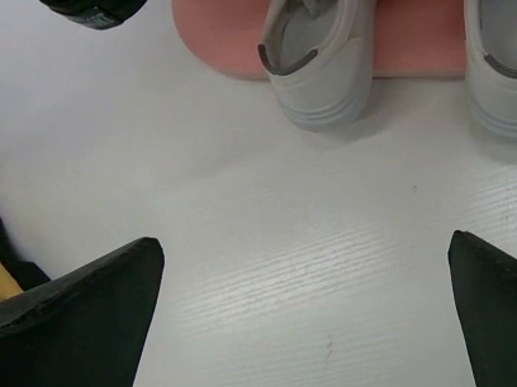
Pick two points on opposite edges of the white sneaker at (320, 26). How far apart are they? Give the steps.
Real size ≈ 7.4 cm
Opposite edges: (267, 14), (371, 38)
Size in the image = √((371 − 267)² + (38 − 14)²) = 107 px
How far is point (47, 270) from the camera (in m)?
0.48
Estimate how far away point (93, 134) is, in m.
0.49
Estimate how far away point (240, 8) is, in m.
0.43
